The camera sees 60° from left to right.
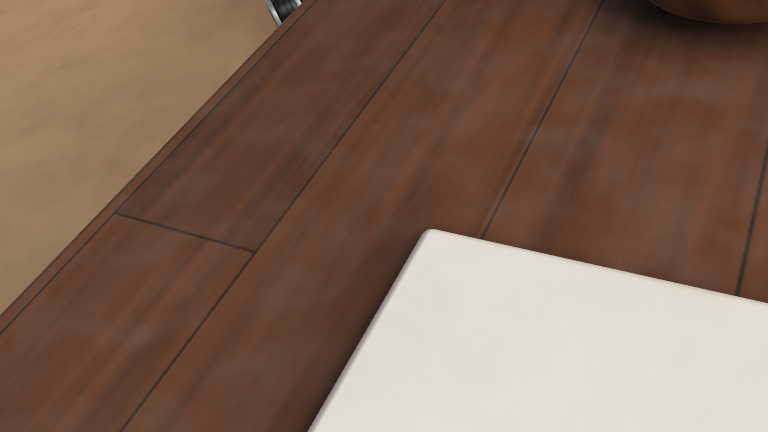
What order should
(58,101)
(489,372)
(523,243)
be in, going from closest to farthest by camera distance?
1. (489,372)
2. (523,243)
3. (58,101)

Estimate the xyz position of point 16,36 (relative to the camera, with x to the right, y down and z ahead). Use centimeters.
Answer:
(-161.1, -78.7, 294.1)

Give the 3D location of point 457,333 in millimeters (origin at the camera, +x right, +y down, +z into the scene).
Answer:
(41, 66, 375)

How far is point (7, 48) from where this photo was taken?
2874 millimetres

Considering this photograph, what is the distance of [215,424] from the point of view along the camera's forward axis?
0.388 meters

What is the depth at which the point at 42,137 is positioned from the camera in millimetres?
2290

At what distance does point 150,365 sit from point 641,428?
0.293 metres

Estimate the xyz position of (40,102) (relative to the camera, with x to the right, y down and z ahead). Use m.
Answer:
(-1.264, -0.417, 2.468)

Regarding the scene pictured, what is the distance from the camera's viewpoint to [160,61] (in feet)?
8.113

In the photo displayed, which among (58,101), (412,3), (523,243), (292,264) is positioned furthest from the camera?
(58,101)

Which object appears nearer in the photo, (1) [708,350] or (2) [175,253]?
(1) [708,350]

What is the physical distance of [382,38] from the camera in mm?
639

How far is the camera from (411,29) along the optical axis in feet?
2.093

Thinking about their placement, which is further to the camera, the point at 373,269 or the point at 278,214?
the point at 278,214

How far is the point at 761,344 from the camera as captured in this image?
330 mm

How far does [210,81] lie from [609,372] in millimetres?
2144

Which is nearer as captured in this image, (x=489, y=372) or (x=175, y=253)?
(x=489, y=372)

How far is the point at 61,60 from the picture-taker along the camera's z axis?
267.1cm

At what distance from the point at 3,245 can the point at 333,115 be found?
171.8 cm

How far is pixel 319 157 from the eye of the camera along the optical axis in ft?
1.758

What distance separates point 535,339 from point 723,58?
0.293 m

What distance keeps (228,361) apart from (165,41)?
240.6 cm

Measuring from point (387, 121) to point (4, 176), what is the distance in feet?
6.701
